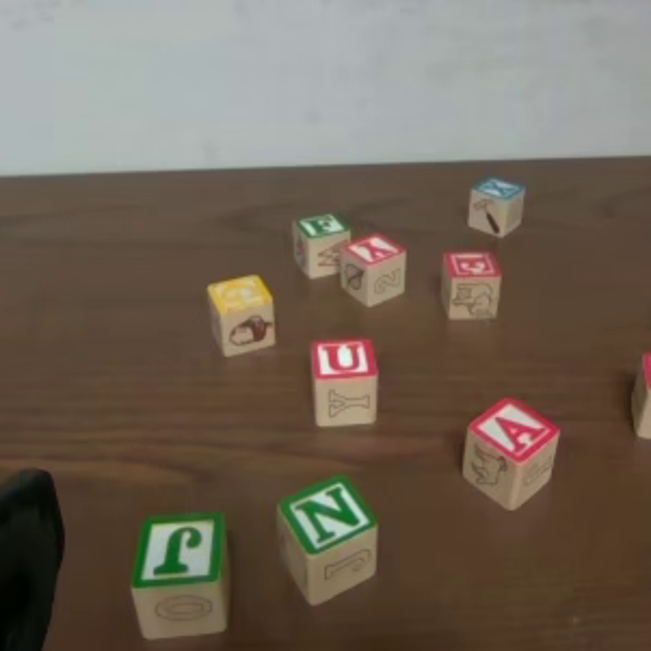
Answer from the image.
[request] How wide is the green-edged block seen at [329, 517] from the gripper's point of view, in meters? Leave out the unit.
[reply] 0.029
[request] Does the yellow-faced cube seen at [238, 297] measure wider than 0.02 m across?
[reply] yes
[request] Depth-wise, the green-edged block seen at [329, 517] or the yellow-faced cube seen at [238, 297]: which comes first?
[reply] green-edged block
